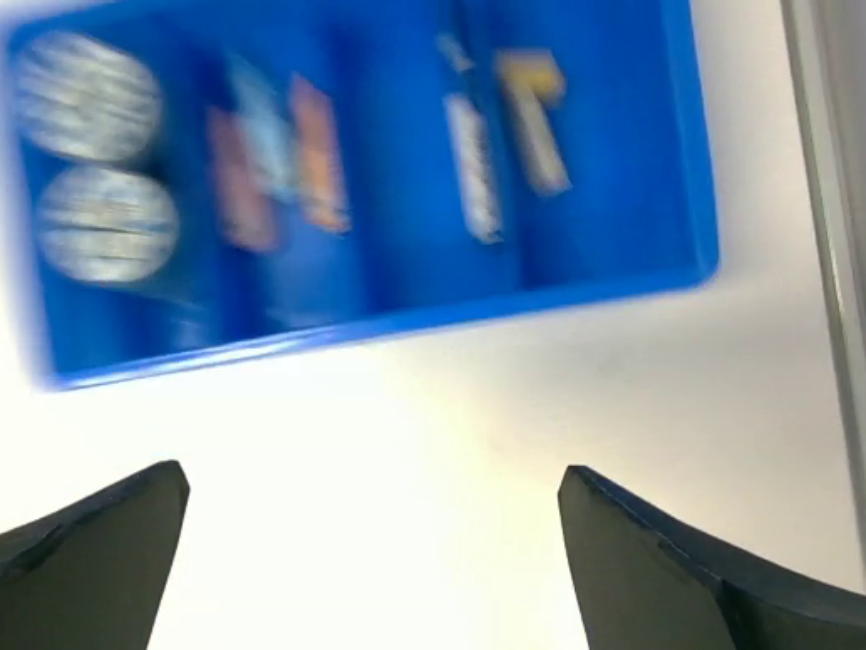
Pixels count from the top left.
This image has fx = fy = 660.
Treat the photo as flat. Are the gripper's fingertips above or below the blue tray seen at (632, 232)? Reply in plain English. The gripper's fingertips appear below the blue tray seen at (632, 232) in the photo.
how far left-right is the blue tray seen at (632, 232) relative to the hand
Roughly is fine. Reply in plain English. The sideways correction needed to align the end effector with the blue tray seen at (632, 232) is 14 cm right.
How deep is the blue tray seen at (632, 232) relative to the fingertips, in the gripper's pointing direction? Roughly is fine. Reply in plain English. Ignoring sideways offset, the blue tray seen at (632, 232) is ahead of the fingertips along the gripper's axis by 23 cm.
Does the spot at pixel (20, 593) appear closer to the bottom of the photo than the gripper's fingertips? Yes.
